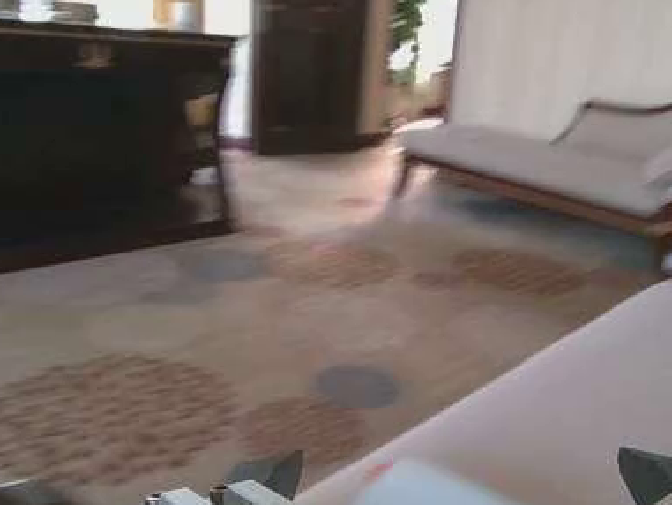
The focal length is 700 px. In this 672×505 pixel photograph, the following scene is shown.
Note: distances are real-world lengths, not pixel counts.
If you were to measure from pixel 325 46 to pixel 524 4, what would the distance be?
1.333 meters

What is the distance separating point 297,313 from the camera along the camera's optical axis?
2.271m

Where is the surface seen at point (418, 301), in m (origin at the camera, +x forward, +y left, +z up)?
(2.444, -0.294, -0.172)

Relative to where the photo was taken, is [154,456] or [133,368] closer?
[154,456]

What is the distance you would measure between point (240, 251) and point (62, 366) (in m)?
1.025

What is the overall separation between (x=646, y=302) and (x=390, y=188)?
8.762 feet

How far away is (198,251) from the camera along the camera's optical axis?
2.760 metres

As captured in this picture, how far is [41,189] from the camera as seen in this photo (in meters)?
2.723

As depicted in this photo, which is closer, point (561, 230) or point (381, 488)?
point (381, 488)

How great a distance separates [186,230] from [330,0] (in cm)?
231.2

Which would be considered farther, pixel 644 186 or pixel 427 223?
pixel 427 223

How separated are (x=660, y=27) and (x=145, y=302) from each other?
2.788m

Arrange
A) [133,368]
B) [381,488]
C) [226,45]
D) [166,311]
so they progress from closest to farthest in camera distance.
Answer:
1. [381,488]
2. [133,368]
3. [166,311]
4. [226,45]

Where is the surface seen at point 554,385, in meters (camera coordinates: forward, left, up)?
(1.020, -0.332, -0.203)

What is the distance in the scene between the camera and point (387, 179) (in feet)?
13.841

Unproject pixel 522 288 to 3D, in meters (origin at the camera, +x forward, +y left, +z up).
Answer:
(2.639, -0.725, -0.140)

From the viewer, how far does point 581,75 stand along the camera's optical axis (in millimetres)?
3706

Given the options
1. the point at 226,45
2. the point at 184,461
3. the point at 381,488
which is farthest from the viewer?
the point at 226,45

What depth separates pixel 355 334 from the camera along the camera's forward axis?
2.155 m

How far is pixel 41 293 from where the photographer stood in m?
2.274

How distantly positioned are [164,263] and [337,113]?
251.0cm

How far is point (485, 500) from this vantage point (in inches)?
25.20

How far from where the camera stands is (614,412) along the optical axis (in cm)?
94.7
